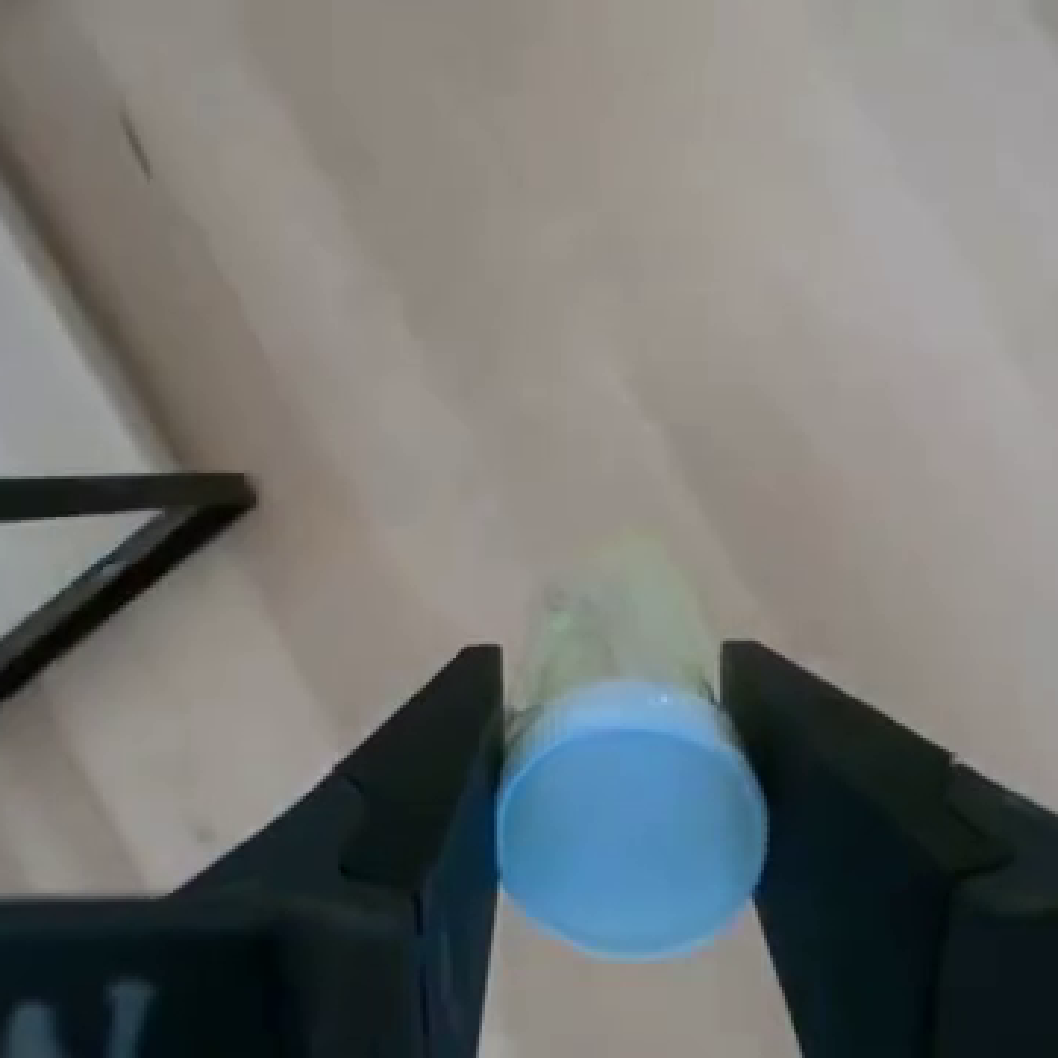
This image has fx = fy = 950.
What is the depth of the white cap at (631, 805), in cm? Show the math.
Physical span: about 2.5 cm
Opposite edges: (631, 680), (631, 959)
Span in the image = 959 - 680 = 279 px
Distance from the camera = focal length * physical span / span in the image = 950 * 2.5 / 279 = 8.5 cm
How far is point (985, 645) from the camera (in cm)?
26.0
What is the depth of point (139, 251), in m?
0.319
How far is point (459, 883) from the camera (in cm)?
7.0
